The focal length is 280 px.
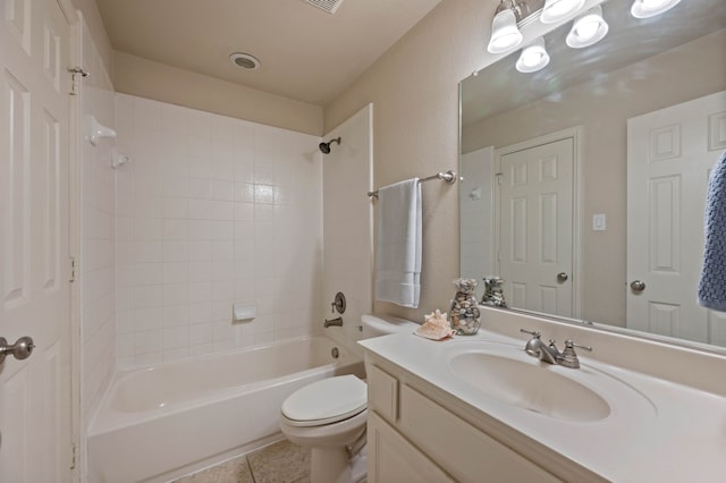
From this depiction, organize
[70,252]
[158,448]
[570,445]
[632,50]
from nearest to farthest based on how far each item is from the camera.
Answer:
[570,445] < [632,50] < [70,252] < [158,448]

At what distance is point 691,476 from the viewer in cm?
42

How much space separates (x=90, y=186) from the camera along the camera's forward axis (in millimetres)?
1269

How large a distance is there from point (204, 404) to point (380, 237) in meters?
1.26

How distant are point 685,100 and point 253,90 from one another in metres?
2.40

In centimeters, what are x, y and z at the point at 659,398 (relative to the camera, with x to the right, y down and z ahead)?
(68, 36, 65)

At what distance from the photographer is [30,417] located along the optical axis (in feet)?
2.65

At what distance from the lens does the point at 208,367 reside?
201cm

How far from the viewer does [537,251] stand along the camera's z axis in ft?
3.52

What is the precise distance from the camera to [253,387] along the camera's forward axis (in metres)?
1.59

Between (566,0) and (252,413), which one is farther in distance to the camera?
(252,413)

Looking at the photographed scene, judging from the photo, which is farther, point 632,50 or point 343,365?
point 343,365

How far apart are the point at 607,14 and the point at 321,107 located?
206 cm

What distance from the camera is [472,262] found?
1271 millimetres

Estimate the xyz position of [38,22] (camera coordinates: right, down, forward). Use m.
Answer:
(-0.99, -0.67, 0.86)

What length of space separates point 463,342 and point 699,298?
0.61 m

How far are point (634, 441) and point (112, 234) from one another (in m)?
2.37

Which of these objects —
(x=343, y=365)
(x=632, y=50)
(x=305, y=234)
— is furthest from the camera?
(x=305, y=234)

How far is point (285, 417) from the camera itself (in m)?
1.23

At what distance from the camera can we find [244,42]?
5.53 feet

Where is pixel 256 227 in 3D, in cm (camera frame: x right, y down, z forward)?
(-84, -11, 224)

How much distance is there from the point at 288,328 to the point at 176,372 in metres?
0.80

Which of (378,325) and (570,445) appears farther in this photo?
(378,325)
